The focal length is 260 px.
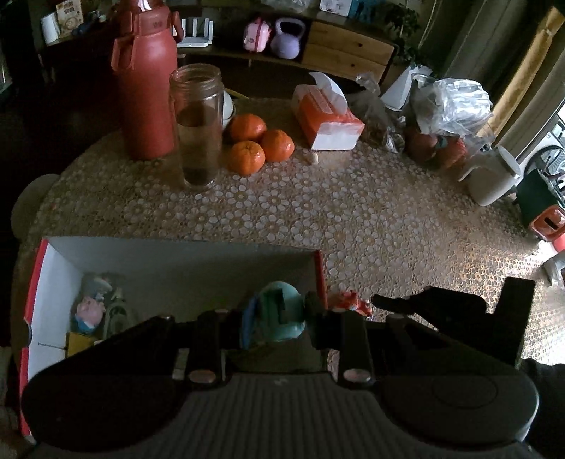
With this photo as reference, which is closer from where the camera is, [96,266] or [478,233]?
[96,266]

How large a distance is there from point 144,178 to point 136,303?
196 millimetres

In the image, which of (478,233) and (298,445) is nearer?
(298,445)

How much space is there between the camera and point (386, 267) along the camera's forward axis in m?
0.362

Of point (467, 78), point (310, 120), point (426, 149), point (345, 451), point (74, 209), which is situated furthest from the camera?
point (467, 78)

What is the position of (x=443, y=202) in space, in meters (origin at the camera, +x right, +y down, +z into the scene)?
(0.334, -0.066, 0.462)

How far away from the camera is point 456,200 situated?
0.478m

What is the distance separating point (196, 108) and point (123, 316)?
0.243m

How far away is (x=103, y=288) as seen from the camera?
0.252 metres

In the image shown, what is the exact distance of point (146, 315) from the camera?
265 mm

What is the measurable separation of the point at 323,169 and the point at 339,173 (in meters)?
0.028

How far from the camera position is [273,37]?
122.4cm

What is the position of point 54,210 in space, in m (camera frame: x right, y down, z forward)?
(-0.360, -0.039, 0.306)

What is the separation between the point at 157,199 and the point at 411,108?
0.508 meters

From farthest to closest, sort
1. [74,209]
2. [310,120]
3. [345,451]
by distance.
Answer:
[310,120]
[74,209]
[345,451]

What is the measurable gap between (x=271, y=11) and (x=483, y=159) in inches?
52.35

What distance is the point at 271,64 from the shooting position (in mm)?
1469

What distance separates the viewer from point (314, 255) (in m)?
0.231

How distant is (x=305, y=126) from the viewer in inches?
17.76

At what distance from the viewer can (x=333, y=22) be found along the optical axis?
1.086 metres

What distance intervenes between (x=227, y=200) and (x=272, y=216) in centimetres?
6.7

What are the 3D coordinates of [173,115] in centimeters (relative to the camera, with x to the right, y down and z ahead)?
(-12.1, -13.6, 26.1)
